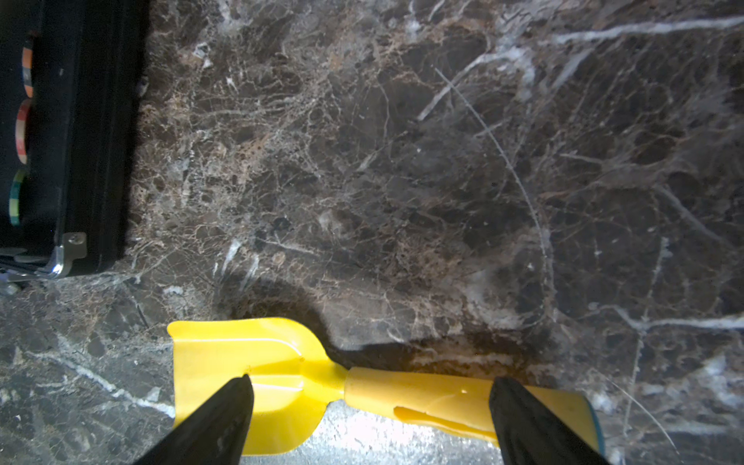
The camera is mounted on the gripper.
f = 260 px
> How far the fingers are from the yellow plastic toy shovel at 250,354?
The fingertips are 0.083 m from the yellow plastic toy shovel at 250,354.
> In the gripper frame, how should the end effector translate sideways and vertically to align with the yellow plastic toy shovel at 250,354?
To center the yellow plastic toy shovel at 250,354 on the tool axis, the gripper moves 0.067 m left and 0.030 m down.
